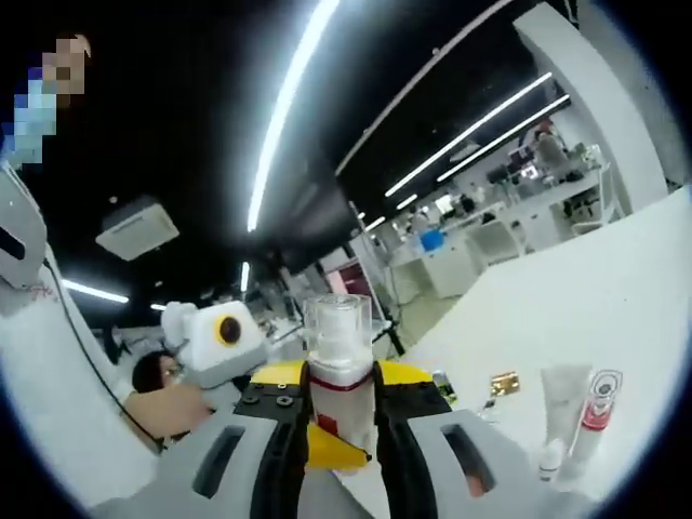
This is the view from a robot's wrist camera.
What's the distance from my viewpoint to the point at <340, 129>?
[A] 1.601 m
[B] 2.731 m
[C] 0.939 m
B
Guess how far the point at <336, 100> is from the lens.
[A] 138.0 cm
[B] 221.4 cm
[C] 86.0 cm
B
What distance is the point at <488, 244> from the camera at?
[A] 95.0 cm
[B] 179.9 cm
B
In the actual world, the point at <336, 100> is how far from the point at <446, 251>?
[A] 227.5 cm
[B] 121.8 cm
A
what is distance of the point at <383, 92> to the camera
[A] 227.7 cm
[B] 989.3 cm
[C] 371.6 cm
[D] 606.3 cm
A
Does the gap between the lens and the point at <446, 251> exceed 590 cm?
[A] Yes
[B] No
B
